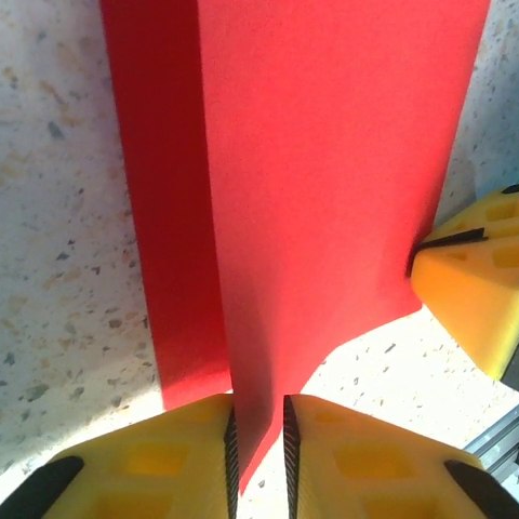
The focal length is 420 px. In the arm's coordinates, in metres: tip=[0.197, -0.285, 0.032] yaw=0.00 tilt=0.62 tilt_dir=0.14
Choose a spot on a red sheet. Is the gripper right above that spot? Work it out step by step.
Red sheet: pixel (311, 112)
Going straight down, the gripper lands at: (244, 394)
Gap right in the image ≈ 0.023 m
Gap up in the image ≈ 0.062 m
Image right, in the arm's axes = (cos(yaw), sin(yaw)) = (cos(0.00), sin(0.00)) = (1.000, 0.000)
Image up, in the arm's axes = (-sin(yaw), cos(yaw)) = (0.000, 1.000)
Move = gap right · image right + gap up · image up = 0.023 · (1.000, 0.000) + 0.062 · (0.000, 1.000) = (0.023, 0.062) m
Goal = tip + move = (0.197, -0.285) + (0.023, 0.062) = (0.220, -0.223) m
Distance to move = √(0.023² + 0.062²) = 0.066 m
Lined up (within 0.02 m)? 0.066 ≥ 0.02, so no
